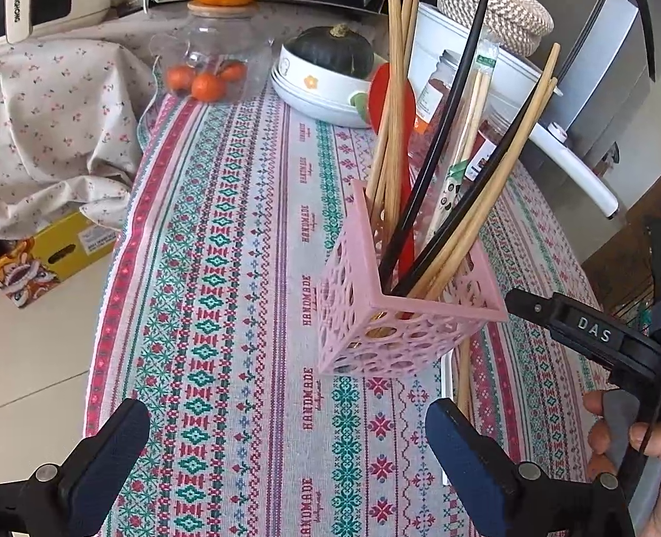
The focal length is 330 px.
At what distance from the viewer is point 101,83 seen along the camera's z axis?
1.021ft

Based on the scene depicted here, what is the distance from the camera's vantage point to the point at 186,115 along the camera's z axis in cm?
31.9

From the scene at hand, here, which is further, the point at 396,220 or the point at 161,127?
the point at 161,127

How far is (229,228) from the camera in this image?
24.6cm

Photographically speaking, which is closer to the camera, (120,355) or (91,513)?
(91,513)

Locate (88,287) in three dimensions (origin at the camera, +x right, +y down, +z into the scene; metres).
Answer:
(-0.434, 0.023, 0.479)

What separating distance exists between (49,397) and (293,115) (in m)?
0.561

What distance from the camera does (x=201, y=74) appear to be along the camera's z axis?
32.2 centimetres

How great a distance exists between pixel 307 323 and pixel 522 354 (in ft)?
0.689

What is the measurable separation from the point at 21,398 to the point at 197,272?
0.471 meters

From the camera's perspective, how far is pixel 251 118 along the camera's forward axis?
0.344m

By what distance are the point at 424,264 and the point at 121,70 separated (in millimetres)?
437

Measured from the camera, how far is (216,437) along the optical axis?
162mm

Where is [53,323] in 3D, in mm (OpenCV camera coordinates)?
(-480, 82, 420)

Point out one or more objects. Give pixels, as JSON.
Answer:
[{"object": "pink lattice utensil holder", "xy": [399, 315]}]

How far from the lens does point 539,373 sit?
0.863 feet

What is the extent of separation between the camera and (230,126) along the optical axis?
1.073ft

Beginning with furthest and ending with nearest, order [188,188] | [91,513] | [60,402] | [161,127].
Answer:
[60,402] → [161,127] → [188,188] → [91,513]
